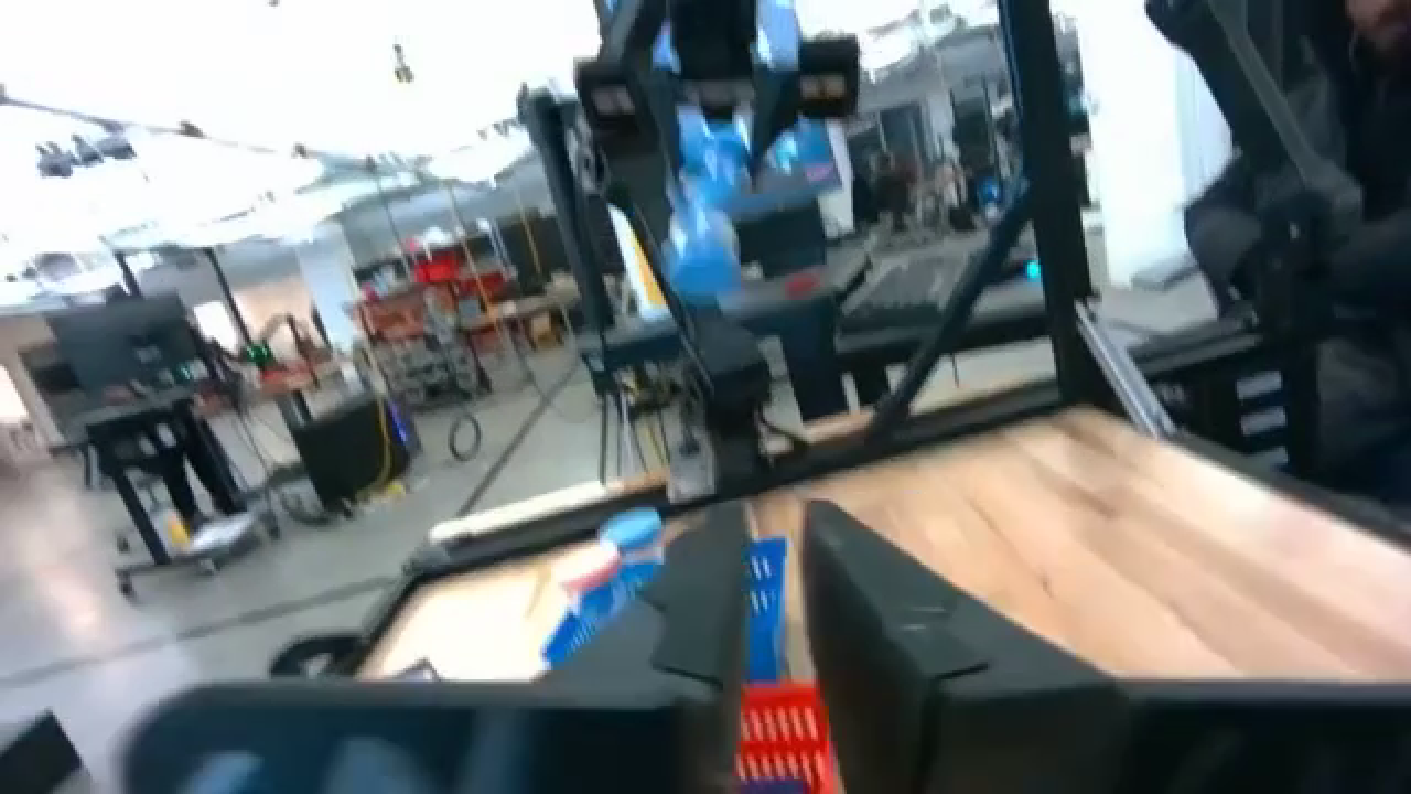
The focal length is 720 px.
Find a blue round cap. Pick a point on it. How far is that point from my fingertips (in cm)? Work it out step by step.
Where the fingertips would meet: at (778, 528), depth ≈ 11.0 cm
Blue round cap: at (629, 530), depth ≈ 48.3 cm
Ahead = object depth - fingertip depth = 48.3 - 11.0 = 37.3 cm
Right of the fingertips ≈ -6.6 cm
Down from the fingertips ≈ 6.7 cm
Distance = sqrt(ahead^2 + right^2 + down^2) = sqrt(37.3^2 + (-6.6)^2 + 6.7^2) = 38.5 cm
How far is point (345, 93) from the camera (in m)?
4.558
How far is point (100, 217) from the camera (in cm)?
448.2
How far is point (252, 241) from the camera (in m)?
4.721
